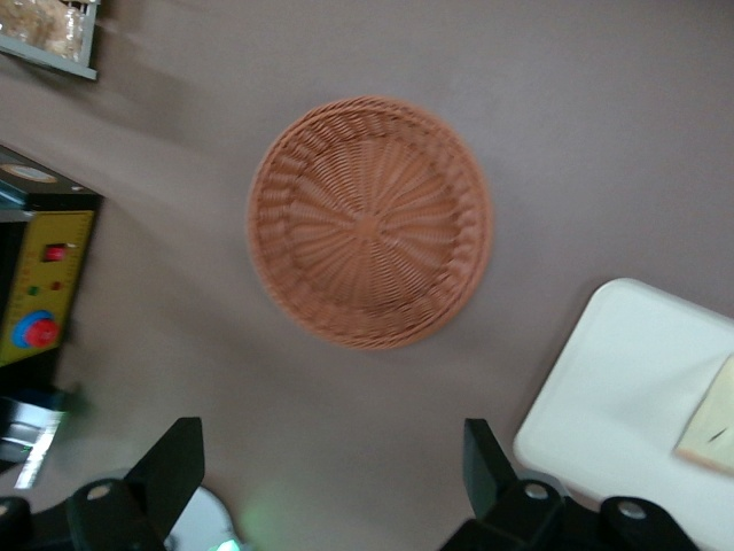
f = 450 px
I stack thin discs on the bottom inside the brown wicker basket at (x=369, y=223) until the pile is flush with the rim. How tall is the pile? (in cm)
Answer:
4 cm
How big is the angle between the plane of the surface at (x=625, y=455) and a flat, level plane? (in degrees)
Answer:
1 degree
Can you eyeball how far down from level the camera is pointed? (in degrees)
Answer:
75 degrees
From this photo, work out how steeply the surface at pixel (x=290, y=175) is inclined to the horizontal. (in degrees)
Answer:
52 degrees
